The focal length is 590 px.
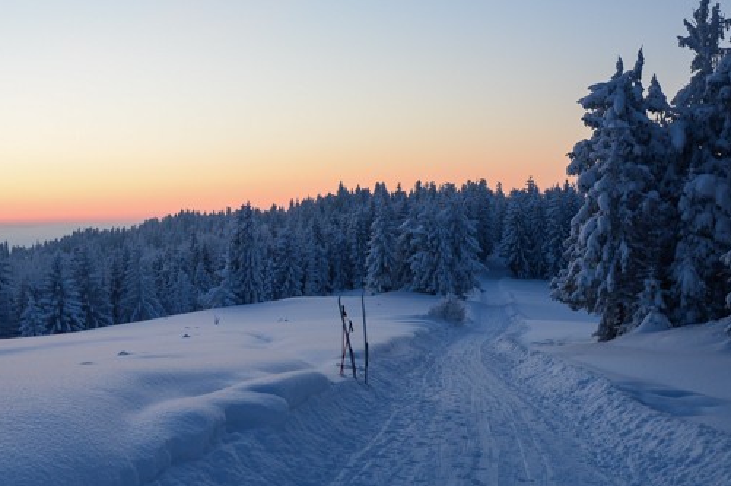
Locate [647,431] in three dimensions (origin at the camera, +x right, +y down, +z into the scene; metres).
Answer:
(5.10, 3.49, 11.38)

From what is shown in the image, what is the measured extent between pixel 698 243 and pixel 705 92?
6593 mm

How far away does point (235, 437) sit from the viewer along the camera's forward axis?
377 inches

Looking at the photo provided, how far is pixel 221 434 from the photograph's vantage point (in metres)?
9.36

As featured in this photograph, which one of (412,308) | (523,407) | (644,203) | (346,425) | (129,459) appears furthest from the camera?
(412,308)

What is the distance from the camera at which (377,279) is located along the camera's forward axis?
72.0 m

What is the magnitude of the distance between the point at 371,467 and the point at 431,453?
133 cm

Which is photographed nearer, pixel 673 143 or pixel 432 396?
pixel 432 396

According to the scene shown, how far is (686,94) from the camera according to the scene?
29495 mm

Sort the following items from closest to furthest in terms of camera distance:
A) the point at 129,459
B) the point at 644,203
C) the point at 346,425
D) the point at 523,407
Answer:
1. the point at 129,459
2. the point at 346,425
3. the point at 523,407
4. the point at 644,203

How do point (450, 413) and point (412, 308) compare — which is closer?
point (450, 413)

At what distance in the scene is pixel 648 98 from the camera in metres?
29.4

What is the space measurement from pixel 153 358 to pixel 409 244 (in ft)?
177

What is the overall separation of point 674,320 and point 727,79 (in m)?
9.93

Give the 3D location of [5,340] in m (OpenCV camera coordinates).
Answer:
(-17.73, 4.80, 26.90)

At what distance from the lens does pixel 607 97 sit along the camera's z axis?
28.1 meters

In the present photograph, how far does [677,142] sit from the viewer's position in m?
26.9

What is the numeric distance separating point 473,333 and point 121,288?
5154 centimetres

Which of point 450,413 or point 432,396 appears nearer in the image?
point 450,413

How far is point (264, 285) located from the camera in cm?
7422

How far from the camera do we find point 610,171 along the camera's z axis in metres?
26.9

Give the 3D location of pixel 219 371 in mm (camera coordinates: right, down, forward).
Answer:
(-3499, 3070, 13597)

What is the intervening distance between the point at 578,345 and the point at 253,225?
50.0m
